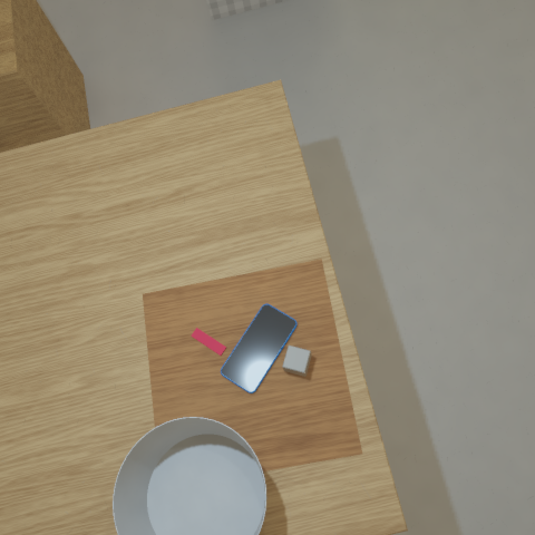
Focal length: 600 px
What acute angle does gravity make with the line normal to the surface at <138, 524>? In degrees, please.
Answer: 83
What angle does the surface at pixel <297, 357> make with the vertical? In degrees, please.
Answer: 90
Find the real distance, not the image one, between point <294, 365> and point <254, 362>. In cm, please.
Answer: 7.6
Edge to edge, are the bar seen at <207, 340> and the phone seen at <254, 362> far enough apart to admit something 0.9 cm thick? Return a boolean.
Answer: True
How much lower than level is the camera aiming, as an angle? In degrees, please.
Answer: 69
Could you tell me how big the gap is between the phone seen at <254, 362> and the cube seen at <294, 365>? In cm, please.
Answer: 1.1
